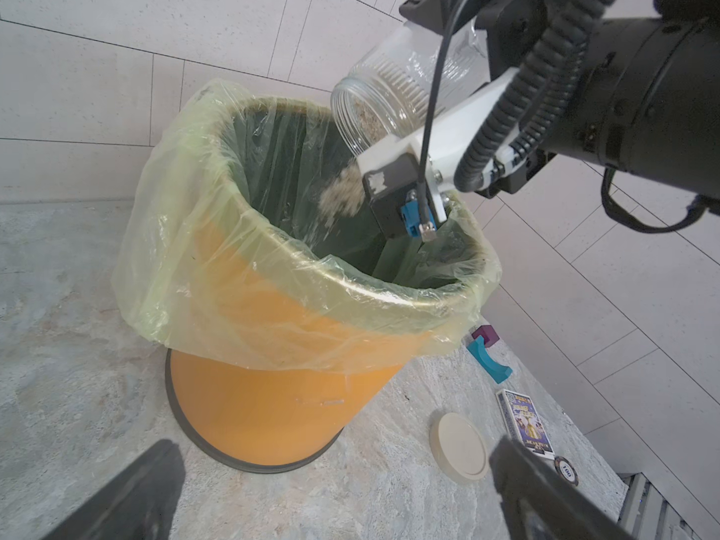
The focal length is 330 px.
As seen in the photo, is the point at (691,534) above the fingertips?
no
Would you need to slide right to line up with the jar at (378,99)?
yes
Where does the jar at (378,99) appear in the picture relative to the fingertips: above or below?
above
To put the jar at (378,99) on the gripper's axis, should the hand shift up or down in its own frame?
up
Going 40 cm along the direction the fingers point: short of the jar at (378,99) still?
no
